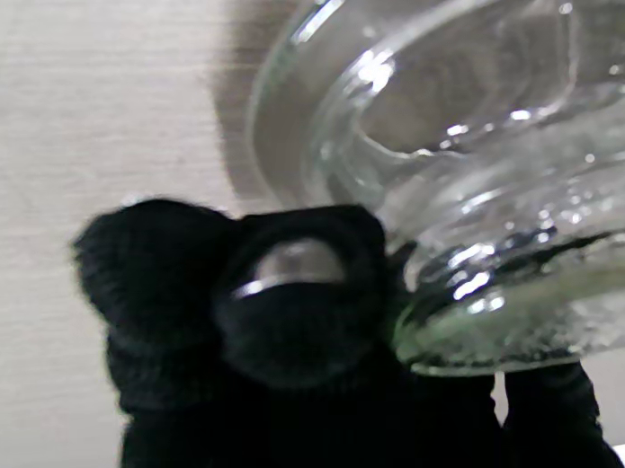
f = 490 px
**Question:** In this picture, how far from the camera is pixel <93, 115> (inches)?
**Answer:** about 4.2 inches

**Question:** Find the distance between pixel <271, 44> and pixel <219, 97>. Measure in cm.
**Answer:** about 2.0 centimeters

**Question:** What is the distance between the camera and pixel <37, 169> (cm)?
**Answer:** about 11.9 centimeters

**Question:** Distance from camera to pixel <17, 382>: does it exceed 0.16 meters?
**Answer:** yes

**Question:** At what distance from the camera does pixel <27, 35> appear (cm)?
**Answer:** about 9.3 centimeters

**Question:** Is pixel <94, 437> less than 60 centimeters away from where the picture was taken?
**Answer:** yes

